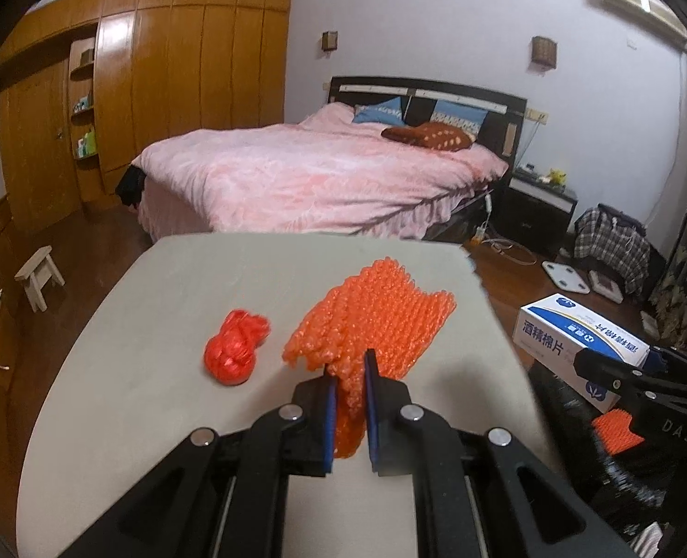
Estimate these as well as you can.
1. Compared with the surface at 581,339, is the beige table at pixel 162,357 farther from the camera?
yes
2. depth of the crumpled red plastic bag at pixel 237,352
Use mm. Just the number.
238
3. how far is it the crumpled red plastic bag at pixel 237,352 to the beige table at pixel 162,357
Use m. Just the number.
0.111
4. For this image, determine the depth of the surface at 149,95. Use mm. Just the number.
1907
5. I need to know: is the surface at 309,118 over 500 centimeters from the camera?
no
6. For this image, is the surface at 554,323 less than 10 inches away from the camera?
yes
